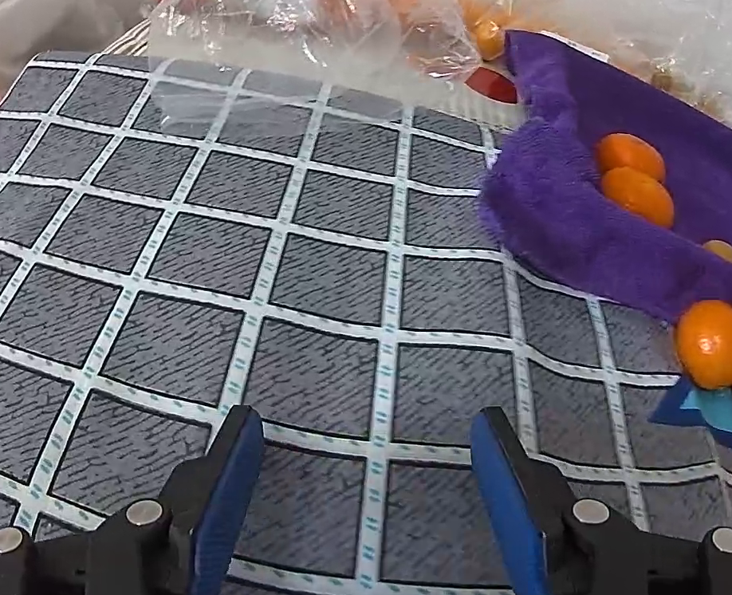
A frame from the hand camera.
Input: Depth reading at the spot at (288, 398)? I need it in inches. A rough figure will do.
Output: Its depth is about 5 in.
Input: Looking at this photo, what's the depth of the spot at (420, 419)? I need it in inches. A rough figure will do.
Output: Roughly 5 in from the viewpoint.
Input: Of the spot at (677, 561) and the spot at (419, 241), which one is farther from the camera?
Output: Looks like the spot at (419, 241).
